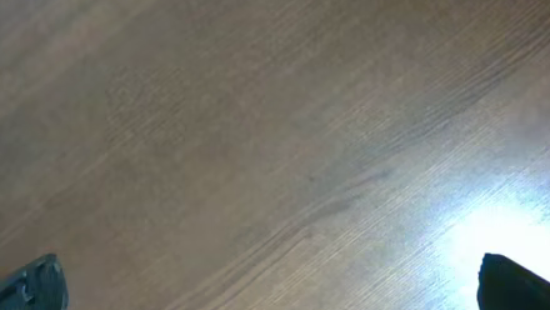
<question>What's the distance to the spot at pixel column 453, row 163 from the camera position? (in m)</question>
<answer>That's 0.392m.</answer>
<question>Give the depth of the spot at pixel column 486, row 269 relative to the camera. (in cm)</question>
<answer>9.5cm.</answer>
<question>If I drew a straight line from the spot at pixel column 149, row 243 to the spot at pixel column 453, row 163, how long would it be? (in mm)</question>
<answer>approx 297mm</answer>
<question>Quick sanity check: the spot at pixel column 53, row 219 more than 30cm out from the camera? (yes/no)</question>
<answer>yes</answer>
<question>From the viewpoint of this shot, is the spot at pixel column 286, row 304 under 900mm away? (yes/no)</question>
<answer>yes</answer>
